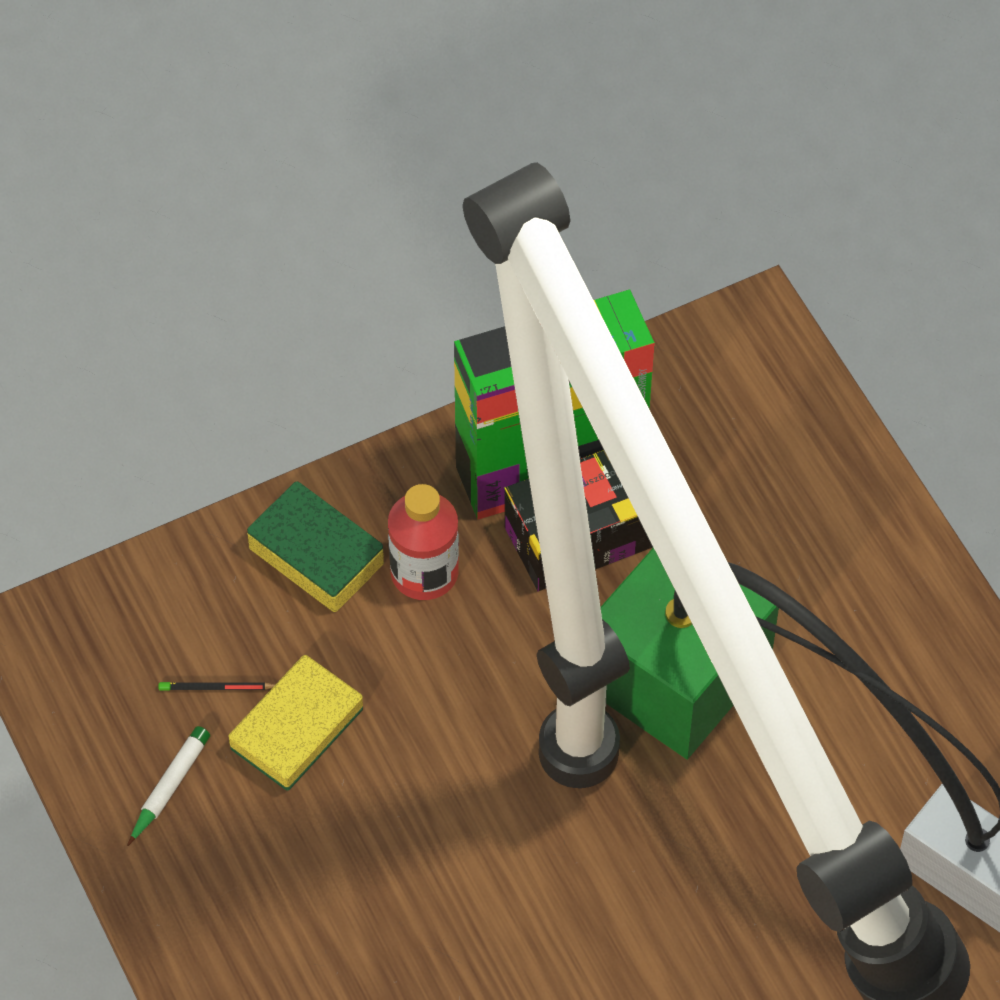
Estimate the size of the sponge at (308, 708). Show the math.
Physical size ≈ 10.7 cm
Endpoints: (255, 766), (337, 677)
Size in pixels = √((337 − 255)² + (766 − 677)²) = 121 px
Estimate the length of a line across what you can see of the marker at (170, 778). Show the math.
Physical size ≈ 12.3 cm
Endpoints: (127, 845), (204, 728)
Size in pixels = √((204 − 127)² + (845 − 728)²) = 140 px
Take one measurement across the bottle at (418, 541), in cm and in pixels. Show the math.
Physical size ≈ 5.9 cm
Endpoints: (389, 543), (457, 540)
Size in pixels = √((457 − 389)² + (543 − 540)²) = 68 px
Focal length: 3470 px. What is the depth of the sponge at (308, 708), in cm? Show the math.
Depth = focal length × physical size / size in pixels = 3470 × 10.7 / 121 = 306.9 cm
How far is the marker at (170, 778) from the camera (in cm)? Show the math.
Depth = focal length × physical size / size in pixels = 3470 × 12.3 / 140 = 304.9 cm
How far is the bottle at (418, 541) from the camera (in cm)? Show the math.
Depth = focal length × physical size / size in pixels = 3470 × 5.9 / 68 = 301.1 cm
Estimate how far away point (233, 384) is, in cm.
412.1
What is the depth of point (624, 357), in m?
2.988
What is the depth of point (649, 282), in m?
4.198
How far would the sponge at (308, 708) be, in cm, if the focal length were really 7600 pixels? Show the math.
Depth = focal length × physical size / size in pixels = 7600 × 10.7 / 121 = 672.1 cm
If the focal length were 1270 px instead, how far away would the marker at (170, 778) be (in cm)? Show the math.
Depth = focal length × physical size / size in pixels = 1270 × 12.3 / 140 = 111.6 cm
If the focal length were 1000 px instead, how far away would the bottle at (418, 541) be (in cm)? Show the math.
Depth = focal length × physical size / size in pixels = 1000 × 5.9 / 68 = 86.8 cm
